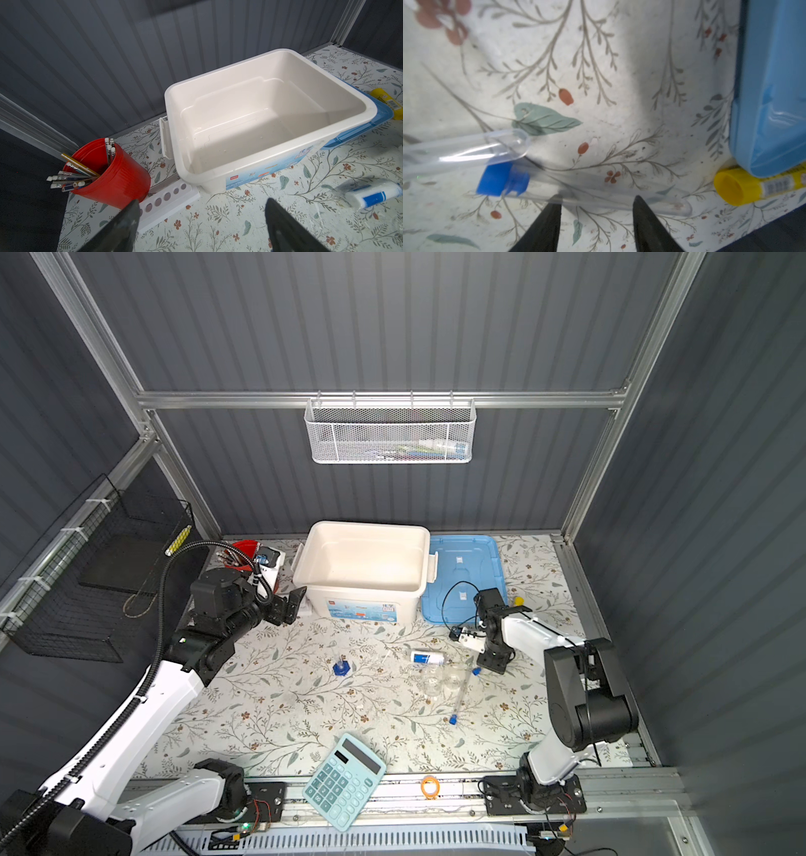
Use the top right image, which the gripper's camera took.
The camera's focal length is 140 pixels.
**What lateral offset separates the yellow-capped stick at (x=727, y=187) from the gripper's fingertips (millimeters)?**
112 right

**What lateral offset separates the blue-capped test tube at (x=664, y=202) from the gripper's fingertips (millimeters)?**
64 right

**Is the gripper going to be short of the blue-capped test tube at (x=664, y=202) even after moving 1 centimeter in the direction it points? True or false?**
true

